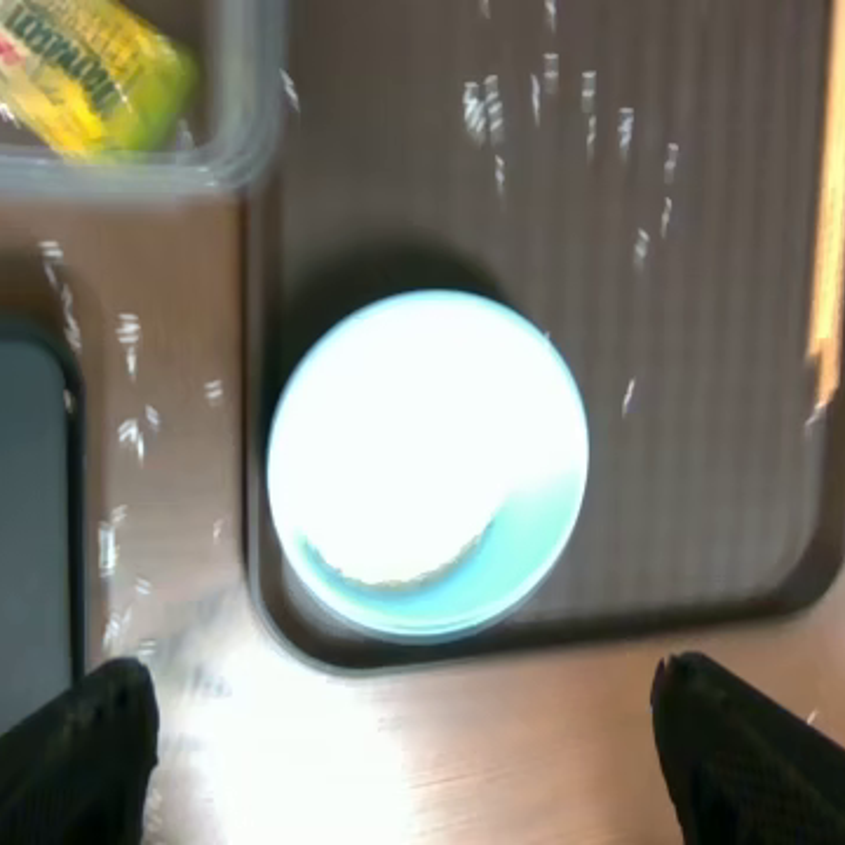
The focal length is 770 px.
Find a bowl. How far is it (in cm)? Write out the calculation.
Location: (426, 463)
Endpoints: (427, 289), (427, 641)
Size in pixels = 641 - 289 = 352 px
True size: about 12.6 cm
Depth = focal length * true size / size in pixels = 770 * 12.6 / 352 = 27.6 cm
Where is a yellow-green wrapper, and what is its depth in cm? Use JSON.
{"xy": [62, 71], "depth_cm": 25.5}
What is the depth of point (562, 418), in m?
0.289
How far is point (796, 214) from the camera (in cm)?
36.5
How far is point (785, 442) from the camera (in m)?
0.378
